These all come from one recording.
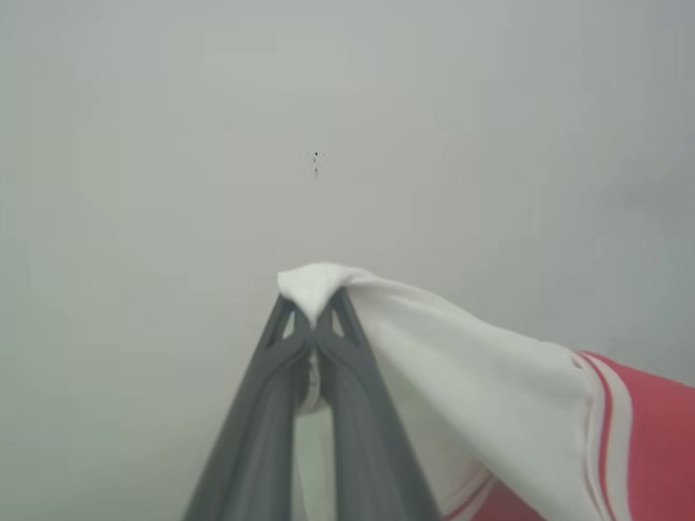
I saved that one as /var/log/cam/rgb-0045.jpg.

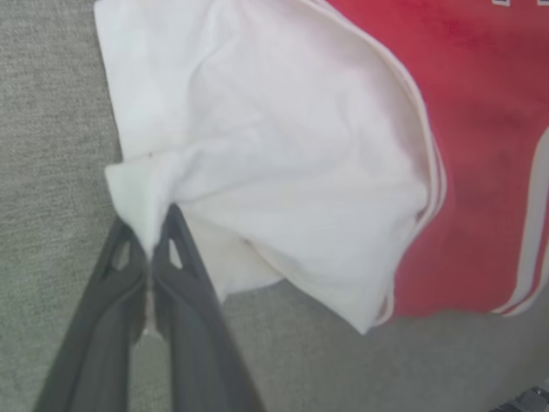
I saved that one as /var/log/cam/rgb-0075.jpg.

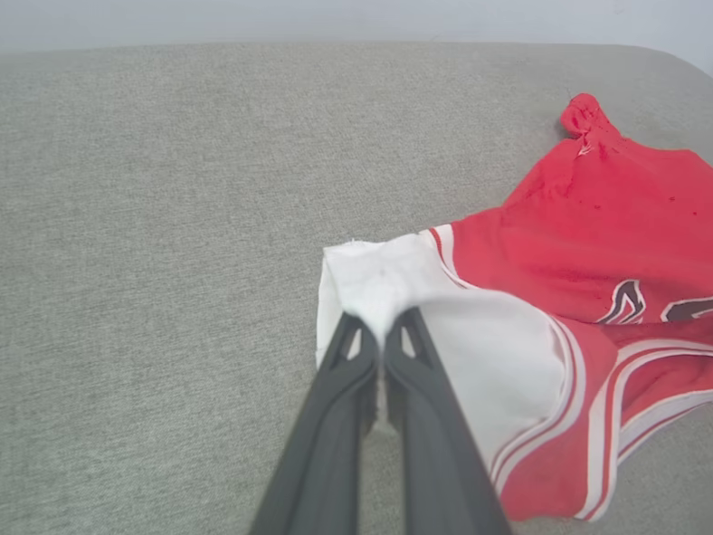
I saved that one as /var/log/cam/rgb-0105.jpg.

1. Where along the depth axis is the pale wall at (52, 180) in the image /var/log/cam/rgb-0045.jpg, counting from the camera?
approx. 20.0 in
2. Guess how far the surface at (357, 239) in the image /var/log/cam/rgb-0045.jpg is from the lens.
approx. 25.2 in
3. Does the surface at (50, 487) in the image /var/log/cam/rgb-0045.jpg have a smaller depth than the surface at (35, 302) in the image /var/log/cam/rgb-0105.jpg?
no
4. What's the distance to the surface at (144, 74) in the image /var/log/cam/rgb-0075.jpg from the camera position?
approx. 5.2 in
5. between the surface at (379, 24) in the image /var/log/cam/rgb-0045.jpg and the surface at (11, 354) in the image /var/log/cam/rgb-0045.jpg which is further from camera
the surface at (379, 24) in the image /var/log/cam/rgb-0045.jpg
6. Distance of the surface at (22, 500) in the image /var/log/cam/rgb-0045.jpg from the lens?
approx. 21.0 in
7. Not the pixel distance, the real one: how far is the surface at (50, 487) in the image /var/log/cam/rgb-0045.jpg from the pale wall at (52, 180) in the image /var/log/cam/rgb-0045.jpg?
approx. 17.4 in
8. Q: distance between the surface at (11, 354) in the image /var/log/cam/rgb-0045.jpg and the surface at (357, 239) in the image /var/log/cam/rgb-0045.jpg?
approx. 20.3 in
